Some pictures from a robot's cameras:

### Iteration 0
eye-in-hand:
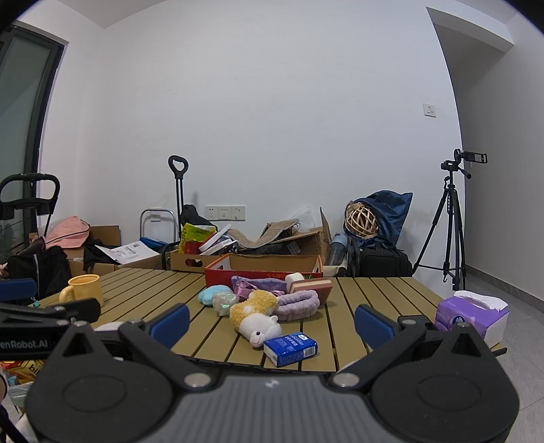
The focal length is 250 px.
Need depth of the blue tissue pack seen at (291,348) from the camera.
36.5 centimeters

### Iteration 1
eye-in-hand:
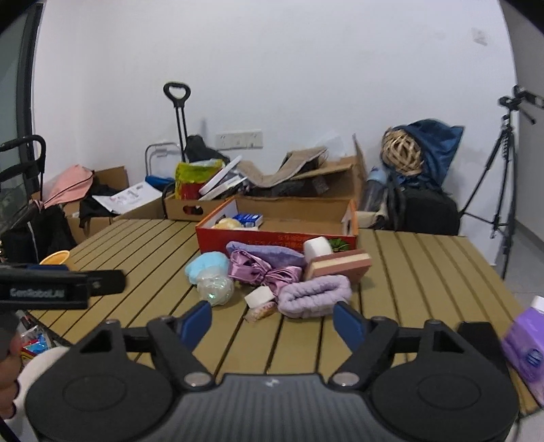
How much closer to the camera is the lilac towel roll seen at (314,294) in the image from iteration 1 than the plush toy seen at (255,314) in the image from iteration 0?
10.2 centimeters
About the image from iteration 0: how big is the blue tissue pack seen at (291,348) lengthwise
8.1 centimeters
